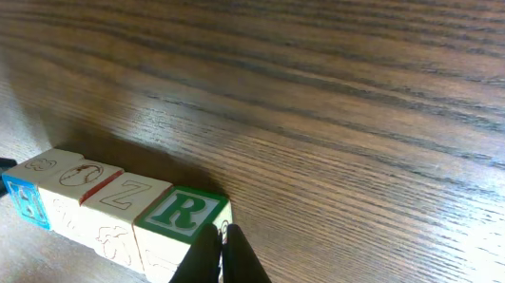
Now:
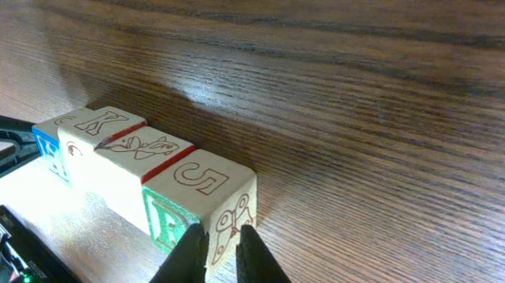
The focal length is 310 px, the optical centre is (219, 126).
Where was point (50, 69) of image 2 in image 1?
[18, 106]
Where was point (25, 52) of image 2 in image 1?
out of view
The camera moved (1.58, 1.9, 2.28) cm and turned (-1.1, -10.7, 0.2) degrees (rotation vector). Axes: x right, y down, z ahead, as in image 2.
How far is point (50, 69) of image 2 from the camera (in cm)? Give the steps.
Match in image 1: (18, 106)
Lens distortion: small
With the camera's turn undone = (18, 106) rotated by (1.1, 10.7, -0.2) degrees = (92, 103)
Parallax in x = 92 - 50 = 42 px
Pixels from centre = 92 - 219 = -127 px
Depth = (focal length * move right - pixels from centre * move ahead) / parallax = (310 * 1.58 - (-127) * 2.28) / 42 = (489.8 - (-289.56)) / 42 = 779.36 / 42 = 18.6 cm
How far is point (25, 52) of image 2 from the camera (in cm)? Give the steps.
Match in image 1: out of view, so can't triangulate
Depth by eye ~ 20.8 cm
